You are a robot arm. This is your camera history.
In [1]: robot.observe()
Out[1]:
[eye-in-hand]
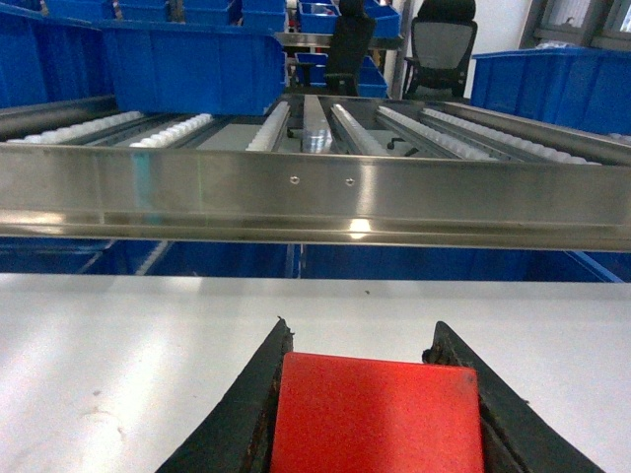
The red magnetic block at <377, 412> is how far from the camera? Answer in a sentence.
Along the camera's viewing axis, the red magnetic block at <377, 412> is 6.6 cm out.
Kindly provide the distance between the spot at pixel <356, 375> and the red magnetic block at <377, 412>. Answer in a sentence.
Taking depth into account, the spot at pixel <356, 375> and the red magnetic block at <377, 412> are 0.7 cm apart.
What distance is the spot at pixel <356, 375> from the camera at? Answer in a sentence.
By my estimate, the spot at pixel <356, 375> is 7.0 cm from the camera.
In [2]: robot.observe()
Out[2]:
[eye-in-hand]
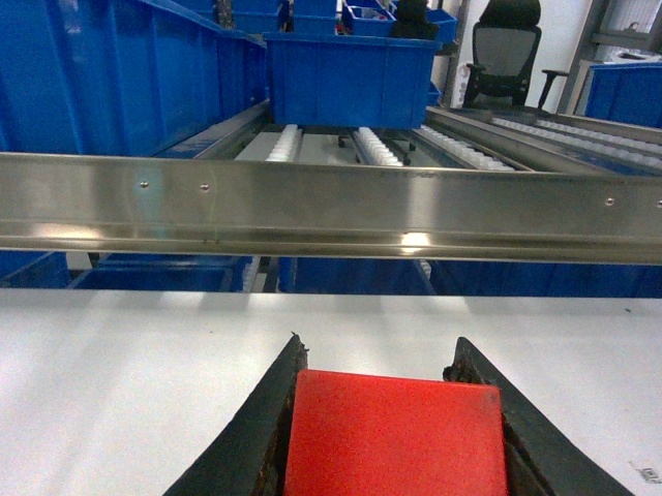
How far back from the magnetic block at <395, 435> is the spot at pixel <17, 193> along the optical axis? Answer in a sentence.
With the magnetic block at <395, 435> set to zero depth, the spot at pixel <17, 193> sits at 31.7 cm.
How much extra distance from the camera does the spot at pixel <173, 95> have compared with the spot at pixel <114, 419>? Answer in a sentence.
The additional distance from the camera to the spot at pixel <173, 95>, beyond the spot at pixel <114, 419>, is 17.3 cm.
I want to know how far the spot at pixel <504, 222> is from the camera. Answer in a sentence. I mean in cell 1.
Relative to the camera, the spot at pixel <504, 222> sits at a depth of 44.5 cm.
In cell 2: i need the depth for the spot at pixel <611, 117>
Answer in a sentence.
By my estimate, the spot at pixel <611, 117> is 117.8 cm from the camera.
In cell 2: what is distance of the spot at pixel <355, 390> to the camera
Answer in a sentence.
The camera sees the spot at pixel <355, 390> at a depth of 7.1 cm.
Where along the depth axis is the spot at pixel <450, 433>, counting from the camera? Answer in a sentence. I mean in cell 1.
The range from the camera to the spot at pixel <450, 433> is 7.7 cm.
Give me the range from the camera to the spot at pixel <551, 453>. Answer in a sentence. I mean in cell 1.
The range from the camera to the spot at pixel <551, 453> is 6.3 cm.
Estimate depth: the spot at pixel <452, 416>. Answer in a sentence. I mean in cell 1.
The spot at pixel <452, 416> sits 7.7 cm from the camera.
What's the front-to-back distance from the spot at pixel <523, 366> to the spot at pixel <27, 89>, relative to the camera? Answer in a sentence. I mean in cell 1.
The spot at pixel <27, 89> is farther from the camera than the spot at pixel <523, 366> by 27.8 cm.
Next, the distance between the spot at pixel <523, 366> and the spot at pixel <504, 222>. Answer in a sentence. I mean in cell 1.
The real-world distance between the spot at pixel <523, 366> and the spot at pixel <504, 222> is approximately 15.8 cm.
